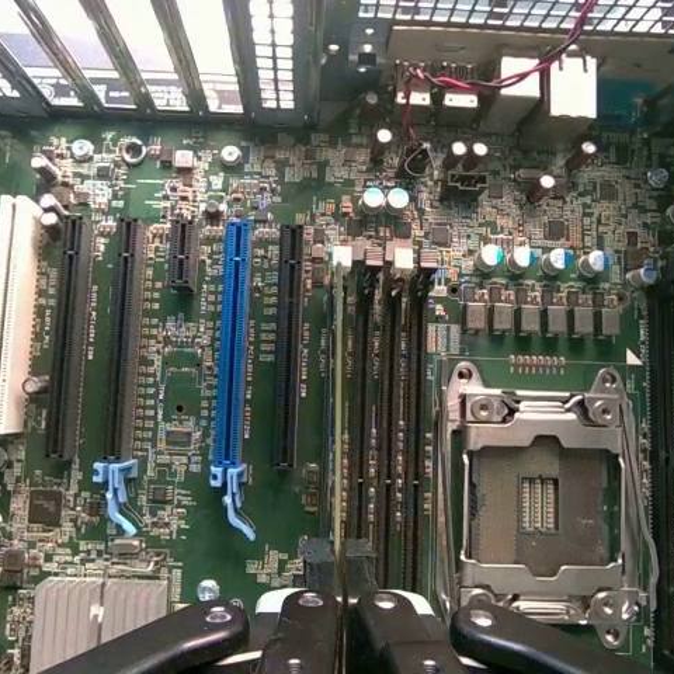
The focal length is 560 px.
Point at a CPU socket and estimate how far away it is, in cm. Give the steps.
Location: (544, 492)
Endpoints: (441, 501), (643, 508)
Size in pixels = sqrt((643 - 441)**2 + (508 - 501)**2) = 202 px
True size ~ 7.6 cm
Depth = focal length * true size / size in pixels = 560 * 7.6 / 202 = 21.1 cm
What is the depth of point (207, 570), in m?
0.20
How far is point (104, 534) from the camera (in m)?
0.20
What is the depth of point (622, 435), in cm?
20.8
